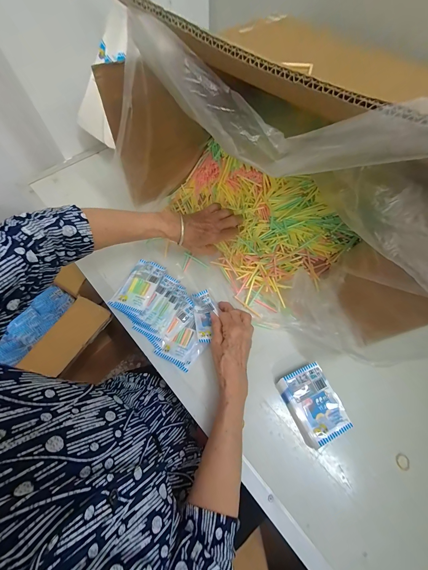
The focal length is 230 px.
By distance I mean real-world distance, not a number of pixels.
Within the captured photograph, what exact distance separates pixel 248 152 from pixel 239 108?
0.048 metres

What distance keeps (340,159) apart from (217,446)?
359 millimetres

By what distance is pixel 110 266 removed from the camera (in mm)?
478

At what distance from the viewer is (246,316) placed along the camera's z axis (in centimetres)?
41.9

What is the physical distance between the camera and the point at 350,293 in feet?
1.207

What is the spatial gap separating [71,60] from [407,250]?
0.784 m

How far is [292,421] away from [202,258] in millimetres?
340

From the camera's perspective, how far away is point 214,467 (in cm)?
30.2

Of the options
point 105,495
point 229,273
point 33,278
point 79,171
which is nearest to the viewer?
point 105,495

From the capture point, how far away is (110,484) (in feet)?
0.735

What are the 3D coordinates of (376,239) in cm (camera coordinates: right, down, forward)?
(18.6, -5.2, 26.4)

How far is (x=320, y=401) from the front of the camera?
1.215ft

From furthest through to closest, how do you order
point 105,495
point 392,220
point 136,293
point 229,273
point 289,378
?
point 229,273
point 136,293
point 289,378
point 392,220
point 105,495

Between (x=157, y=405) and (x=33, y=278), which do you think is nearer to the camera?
(x=33, y=278)

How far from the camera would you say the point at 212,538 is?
0.266m

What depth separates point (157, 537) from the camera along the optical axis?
0.239 m

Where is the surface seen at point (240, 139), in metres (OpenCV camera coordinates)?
(0.026, -0.141, 0.224)

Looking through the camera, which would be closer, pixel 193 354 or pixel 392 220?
pixel 392 220

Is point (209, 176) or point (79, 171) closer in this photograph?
point (209, 176)

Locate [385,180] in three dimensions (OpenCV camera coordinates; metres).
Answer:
(0.178, -0.109, 0.241)

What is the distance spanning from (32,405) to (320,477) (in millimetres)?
397

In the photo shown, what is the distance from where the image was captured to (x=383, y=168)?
238mm

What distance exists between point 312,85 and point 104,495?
0.391 metres
